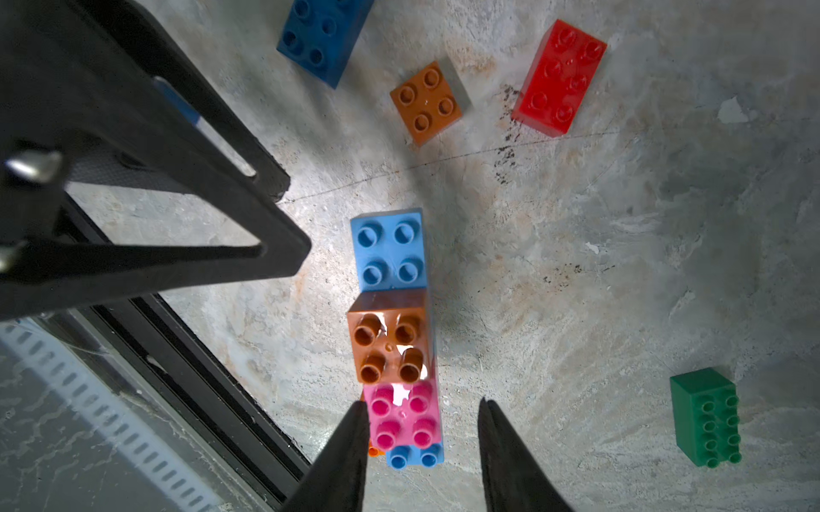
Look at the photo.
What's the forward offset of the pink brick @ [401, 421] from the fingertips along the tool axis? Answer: 18 mm
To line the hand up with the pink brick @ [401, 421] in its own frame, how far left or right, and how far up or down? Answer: 7 mm left and 28 mm down
